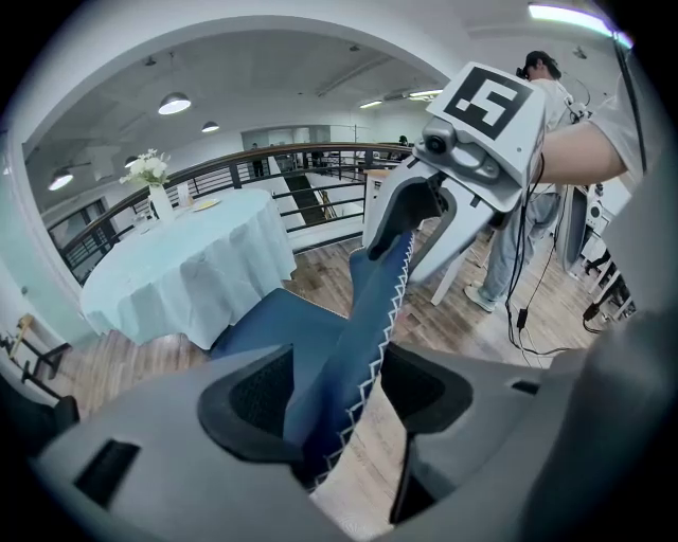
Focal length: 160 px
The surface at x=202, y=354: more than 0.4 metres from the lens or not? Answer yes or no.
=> yes
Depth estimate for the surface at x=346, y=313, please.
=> 1.054 metres
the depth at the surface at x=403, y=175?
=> 0.138 metres
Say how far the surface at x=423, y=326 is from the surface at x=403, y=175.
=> 1.072 metres
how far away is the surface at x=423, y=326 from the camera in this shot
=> 0.952 metres
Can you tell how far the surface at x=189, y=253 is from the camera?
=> 0.303 metres
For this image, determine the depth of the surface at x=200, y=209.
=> 0.587 metres
